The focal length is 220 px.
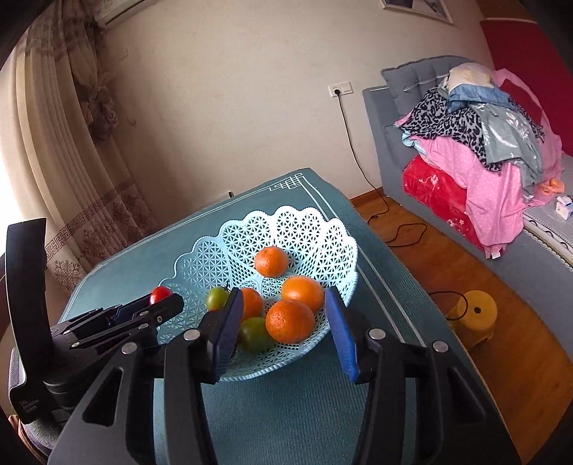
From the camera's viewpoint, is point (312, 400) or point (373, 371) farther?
point (312, 400)

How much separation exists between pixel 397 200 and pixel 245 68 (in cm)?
142.7

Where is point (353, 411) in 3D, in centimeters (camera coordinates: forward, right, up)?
(11.9, 5.1, -13.0)

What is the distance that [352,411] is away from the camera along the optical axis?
4.70 inches

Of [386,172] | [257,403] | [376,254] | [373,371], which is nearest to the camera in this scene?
[373,371]

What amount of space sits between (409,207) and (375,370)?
63.50 inches

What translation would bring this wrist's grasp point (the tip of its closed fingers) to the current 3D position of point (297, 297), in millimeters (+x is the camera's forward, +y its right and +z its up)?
(60, 10, -17)

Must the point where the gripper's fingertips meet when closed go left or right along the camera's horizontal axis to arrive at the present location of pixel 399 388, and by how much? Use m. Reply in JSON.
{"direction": "right", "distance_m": 0.034}

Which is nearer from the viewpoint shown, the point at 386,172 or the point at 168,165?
the point at 168,165

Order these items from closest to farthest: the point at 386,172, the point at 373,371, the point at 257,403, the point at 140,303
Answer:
1. the point at 373,371
2. the point at 257,403
3. the point at 140,303
4. the point at 386,172

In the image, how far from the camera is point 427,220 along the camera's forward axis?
1.238m

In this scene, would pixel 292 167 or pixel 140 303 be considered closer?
pixel 140 303

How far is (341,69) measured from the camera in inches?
46.19

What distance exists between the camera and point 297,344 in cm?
16.1

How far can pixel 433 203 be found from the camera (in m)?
1.088

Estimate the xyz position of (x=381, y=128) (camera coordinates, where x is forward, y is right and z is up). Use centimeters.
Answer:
(131.1, 68.2, 76.1)

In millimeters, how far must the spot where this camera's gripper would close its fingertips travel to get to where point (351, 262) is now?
78

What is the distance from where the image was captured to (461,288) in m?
0.805

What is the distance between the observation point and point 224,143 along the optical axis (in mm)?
1308

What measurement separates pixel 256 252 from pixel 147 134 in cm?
140.2

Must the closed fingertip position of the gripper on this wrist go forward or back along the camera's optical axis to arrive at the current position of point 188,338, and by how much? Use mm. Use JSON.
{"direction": "back", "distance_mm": 56}

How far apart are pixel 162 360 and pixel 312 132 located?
1.538 m

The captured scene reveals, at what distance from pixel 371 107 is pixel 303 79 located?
522 millimetres

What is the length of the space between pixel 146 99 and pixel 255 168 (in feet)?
3.038

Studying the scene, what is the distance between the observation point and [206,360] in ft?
0.222

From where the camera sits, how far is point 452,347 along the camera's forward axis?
125 millimetres

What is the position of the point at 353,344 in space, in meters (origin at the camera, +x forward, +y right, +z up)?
(0.073, 0.026, -0.041)
